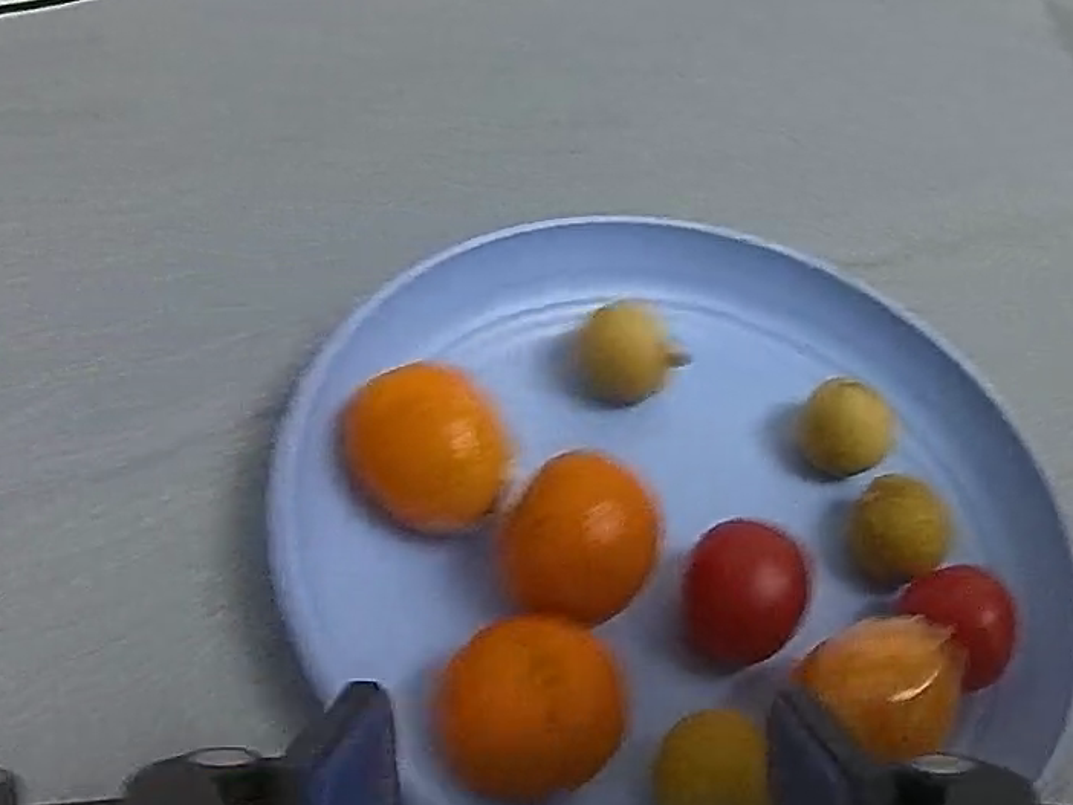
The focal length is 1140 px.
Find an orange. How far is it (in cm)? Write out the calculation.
Pixel: (580, 541)
Edges: (518, 501), (642, 584)
Apparent size = √((642 − 518)² + (584 − 501)²) = 149 px
Physical size ≈ 3.3 cm
Depth = focal length × physical size / apparent size = 1140 × 3.3 / 149 = 25.2 cm
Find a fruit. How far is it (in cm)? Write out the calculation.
Pixel: (528, 712)
Edges: (434, 709), (625, 709)
Apparent size = 625 − 434 = 191 px
Physical size ≈ 3.9 cm
Depth = focal length × physical size / apparent size = 1140 × 3.9 / 191 = 23.3 cm
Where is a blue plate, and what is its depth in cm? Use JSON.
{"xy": [375, 602], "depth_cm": 24.9}
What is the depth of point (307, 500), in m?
0.251
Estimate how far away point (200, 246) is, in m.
0.310
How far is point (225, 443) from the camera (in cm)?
27.4
